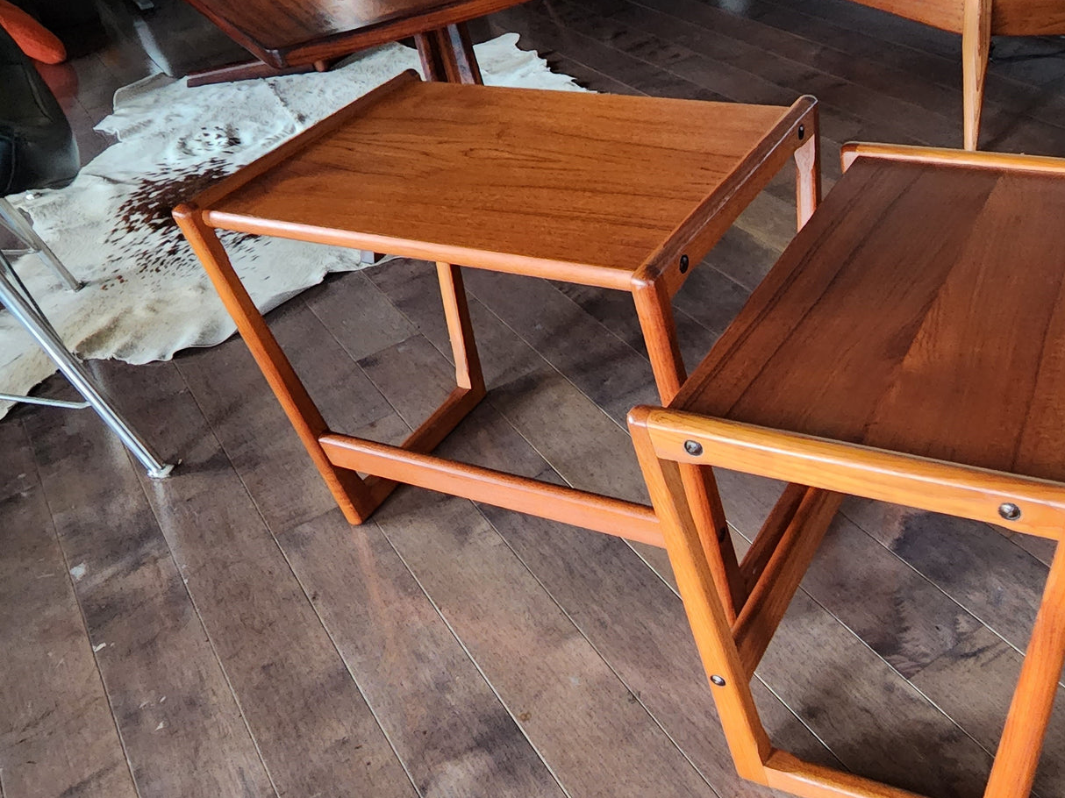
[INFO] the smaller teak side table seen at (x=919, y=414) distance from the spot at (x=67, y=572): 1.05 meters.
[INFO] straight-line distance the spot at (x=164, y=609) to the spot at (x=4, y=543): 0.26 meters.
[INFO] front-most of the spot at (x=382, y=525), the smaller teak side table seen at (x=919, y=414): The smaller teak side table seen at (x=919, y=414).
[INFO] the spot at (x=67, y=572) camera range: 1.73 meters.
